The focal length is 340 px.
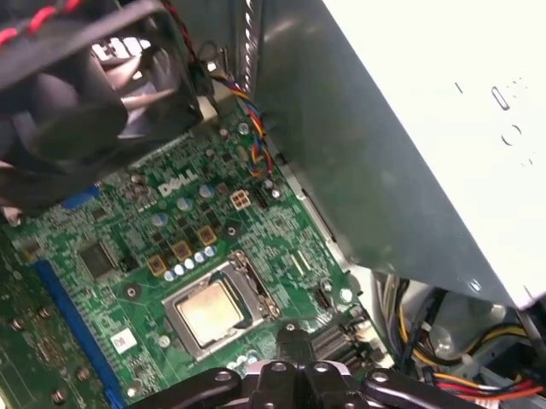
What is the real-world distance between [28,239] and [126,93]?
121 millimetres

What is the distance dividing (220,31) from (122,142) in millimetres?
77

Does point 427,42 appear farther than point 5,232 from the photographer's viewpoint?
No

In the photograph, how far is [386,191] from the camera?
4.92 inches

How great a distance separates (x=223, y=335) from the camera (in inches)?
8.48

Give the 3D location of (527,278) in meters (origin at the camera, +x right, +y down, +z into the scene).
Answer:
(0.070, 0.019, 0.091)

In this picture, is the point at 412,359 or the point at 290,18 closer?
the point at 290,18

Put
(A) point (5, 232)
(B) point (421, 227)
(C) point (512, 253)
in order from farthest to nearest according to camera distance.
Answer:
(A) point (5, 232) > (B) point (421, 227) > (C) point (512, 253)

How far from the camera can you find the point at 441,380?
0.644 feet

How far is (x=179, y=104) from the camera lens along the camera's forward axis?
15.9cm

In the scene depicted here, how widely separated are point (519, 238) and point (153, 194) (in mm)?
199

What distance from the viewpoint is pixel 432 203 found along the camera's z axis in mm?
100

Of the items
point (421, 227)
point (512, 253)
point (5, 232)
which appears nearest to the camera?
point (512, 253)

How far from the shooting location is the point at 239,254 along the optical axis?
22.1 centimetres

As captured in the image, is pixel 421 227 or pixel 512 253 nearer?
pixel 512 253

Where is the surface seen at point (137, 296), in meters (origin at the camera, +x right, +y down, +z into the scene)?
(-0.088, 0.057, 0.218)

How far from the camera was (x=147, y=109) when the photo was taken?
0.552 ft

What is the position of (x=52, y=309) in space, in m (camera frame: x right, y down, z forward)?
(-0.129, 0.059, 0.196)

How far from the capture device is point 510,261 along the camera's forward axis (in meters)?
0.09

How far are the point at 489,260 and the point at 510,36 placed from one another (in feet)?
0.21

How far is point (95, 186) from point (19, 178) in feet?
0.24

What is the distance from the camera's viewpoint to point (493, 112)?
0.310ft

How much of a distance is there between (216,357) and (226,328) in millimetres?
22
